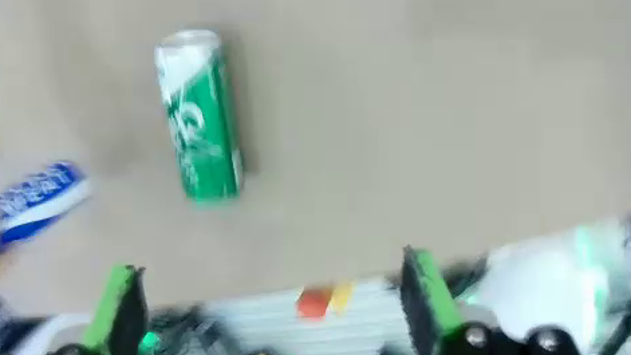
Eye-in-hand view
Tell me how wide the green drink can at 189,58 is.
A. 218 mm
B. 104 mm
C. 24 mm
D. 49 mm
D.
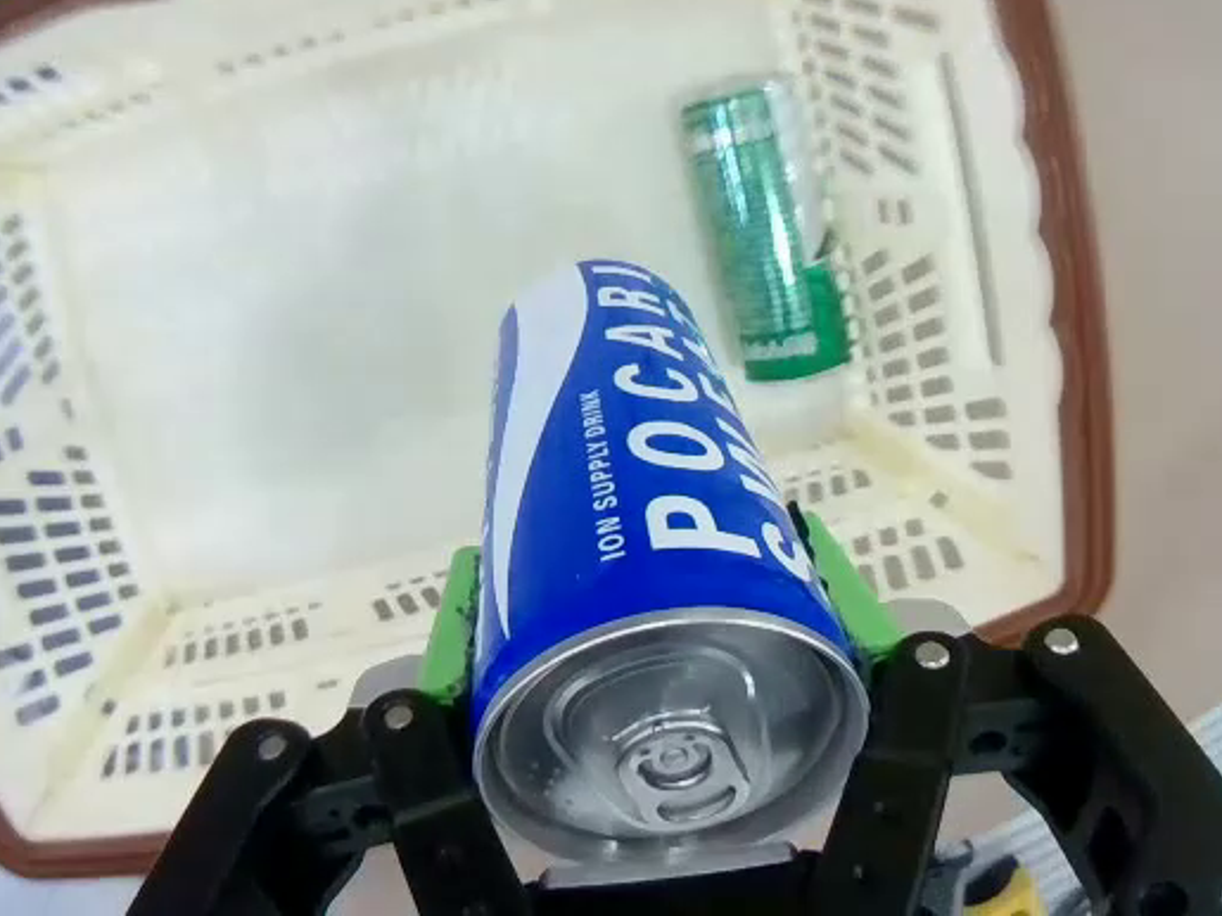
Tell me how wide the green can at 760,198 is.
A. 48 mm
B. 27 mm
A.
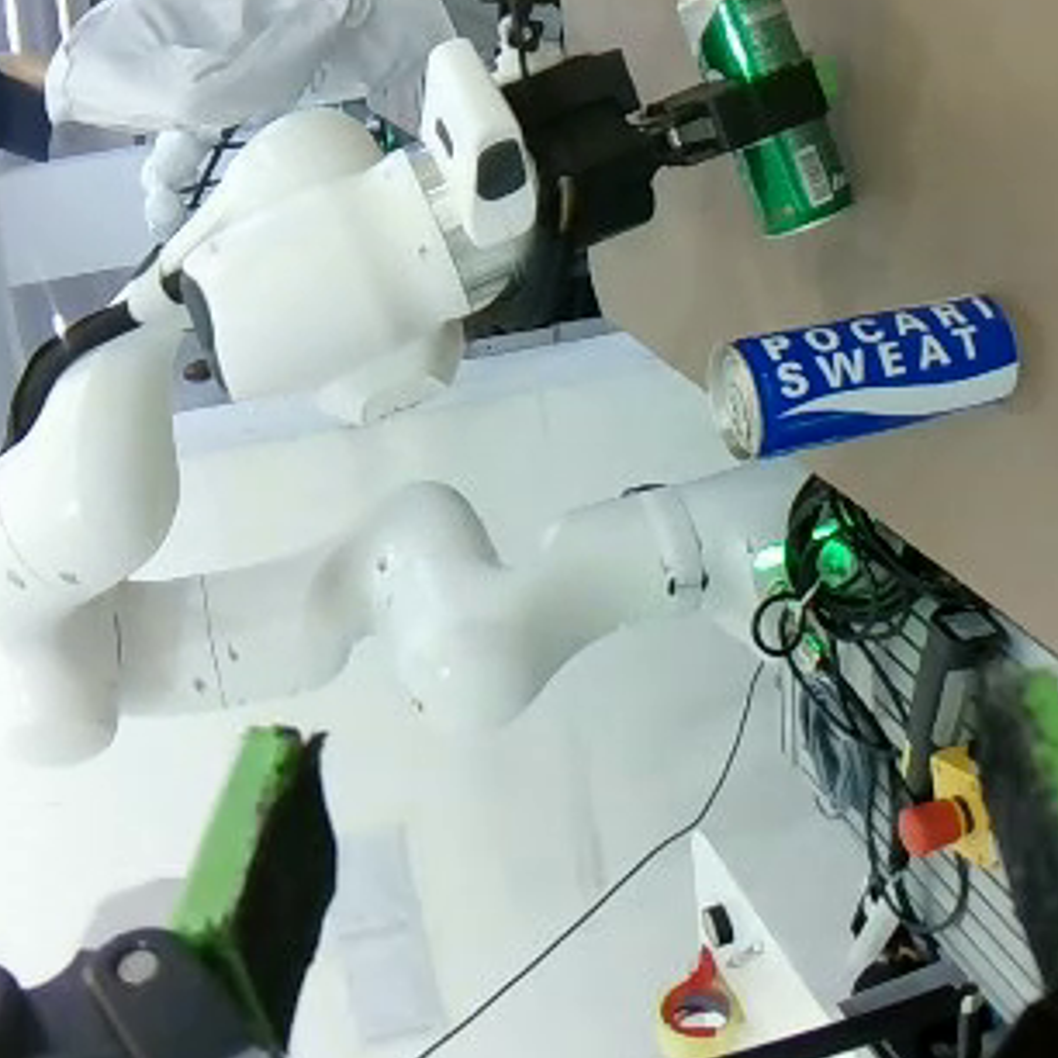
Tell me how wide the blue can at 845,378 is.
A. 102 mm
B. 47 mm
B.
